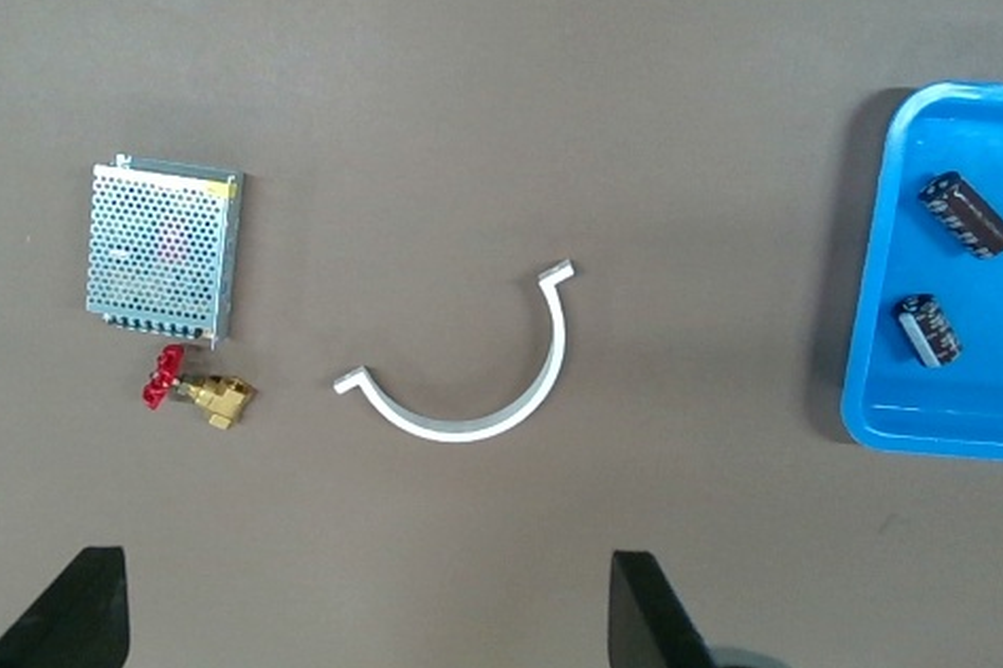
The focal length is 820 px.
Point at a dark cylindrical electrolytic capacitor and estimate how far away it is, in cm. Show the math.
Location: (951, 197)
Edges: (934, 181), (1000, 250)
Apparent span = sqrt((1000 - 934)^2 + (250 - 181)^2) = 95 px
Physical span: about 6.5 cm
Depth = focal length * physical span / apparent span = 820 * 6.5 / 95 = 56.1 cm
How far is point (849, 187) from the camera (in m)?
0.590
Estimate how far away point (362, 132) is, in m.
0.604
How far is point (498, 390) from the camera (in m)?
0.636
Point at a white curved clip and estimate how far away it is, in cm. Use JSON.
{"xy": [504, 419], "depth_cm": 61.8}
